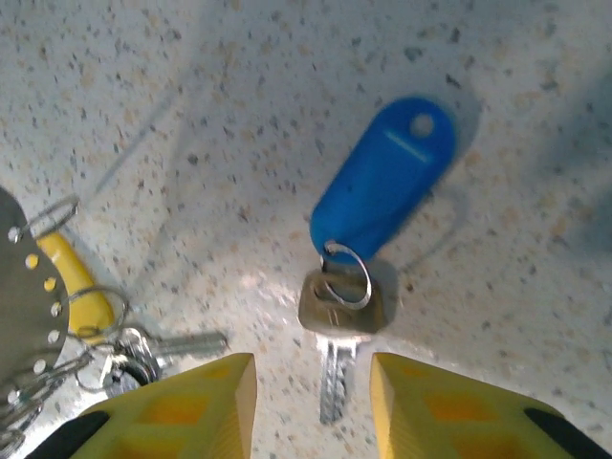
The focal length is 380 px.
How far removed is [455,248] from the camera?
0.098 metres

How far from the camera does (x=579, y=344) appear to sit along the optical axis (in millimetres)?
93

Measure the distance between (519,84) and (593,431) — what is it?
0.296 ft

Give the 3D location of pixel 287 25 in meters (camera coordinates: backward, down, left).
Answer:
(-0.100, -0.056, 0.005)

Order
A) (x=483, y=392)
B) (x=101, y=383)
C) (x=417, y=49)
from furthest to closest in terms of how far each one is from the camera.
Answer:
1. (x=101, y=383)
2. (x=417, y=49)
3. (x=483, y=392)

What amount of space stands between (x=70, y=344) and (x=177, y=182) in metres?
0.091

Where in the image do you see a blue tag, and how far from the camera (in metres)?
[382, 176], 0.097 metres

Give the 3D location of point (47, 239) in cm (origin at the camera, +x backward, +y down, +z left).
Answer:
(-14.3, 0.2, 10.1)

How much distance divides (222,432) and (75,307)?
0.368ft

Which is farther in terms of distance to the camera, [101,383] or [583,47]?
[101,383]

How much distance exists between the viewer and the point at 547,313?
0.094m

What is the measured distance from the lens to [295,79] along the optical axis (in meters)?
0.102

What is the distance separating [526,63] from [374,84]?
1.37 inches

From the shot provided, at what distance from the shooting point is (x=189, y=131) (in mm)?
116

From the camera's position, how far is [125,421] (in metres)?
0.062

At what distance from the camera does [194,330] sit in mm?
132

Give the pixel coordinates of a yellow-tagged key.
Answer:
[72, 288]

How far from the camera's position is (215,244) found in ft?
0.400
